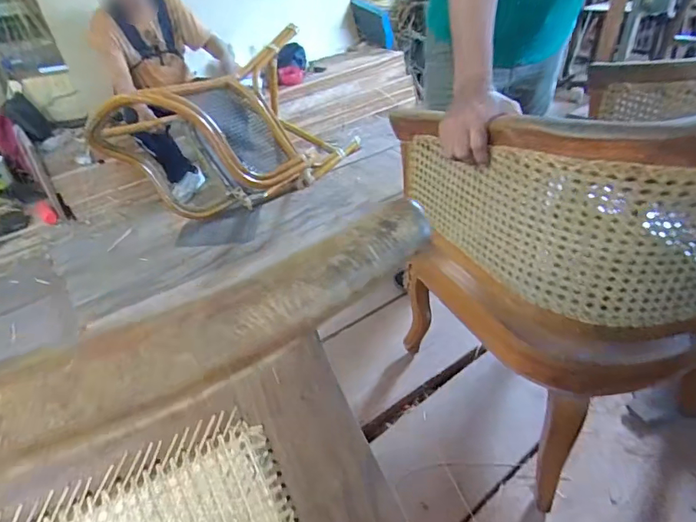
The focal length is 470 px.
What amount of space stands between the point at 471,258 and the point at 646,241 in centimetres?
28.4

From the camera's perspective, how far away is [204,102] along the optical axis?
1736 millimetres

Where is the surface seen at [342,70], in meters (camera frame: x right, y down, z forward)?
(-0.028, -1.062, 2.592)

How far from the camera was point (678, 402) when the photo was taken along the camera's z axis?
3.392 ft

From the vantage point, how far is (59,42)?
2162 mm

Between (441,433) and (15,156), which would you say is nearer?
(441,433)

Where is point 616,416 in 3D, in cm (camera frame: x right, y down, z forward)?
(63.1, 36.4, 109.1)

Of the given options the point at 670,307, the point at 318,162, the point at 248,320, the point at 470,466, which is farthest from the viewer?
the point at 318,162

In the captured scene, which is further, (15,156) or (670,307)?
(15,156)

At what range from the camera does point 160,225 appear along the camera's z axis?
6.284 feet

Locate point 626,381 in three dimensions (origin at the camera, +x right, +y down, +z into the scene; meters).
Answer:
(0.466, 0.202, 0.779)

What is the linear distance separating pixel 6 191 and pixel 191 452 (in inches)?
83.54

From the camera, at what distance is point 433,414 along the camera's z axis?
1110 mm

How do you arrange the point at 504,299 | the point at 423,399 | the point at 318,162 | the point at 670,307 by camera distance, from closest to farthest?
the point at 670,307
the point at 504,299
the point at 423,399
the point at 318,162

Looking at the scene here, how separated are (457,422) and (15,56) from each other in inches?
96.29

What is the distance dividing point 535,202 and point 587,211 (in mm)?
72

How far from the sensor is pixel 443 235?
0.893 m

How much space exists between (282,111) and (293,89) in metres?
0.122

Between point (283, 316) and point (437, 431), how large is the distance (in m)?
0.957

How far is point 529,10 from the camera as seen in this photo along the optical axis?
3.264 feet

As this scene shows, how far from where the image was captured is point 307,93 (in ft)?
7.913

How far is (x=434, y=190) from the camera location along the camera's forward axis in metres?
0.877

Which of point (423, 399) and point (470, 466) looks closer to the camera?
point (470, 466)
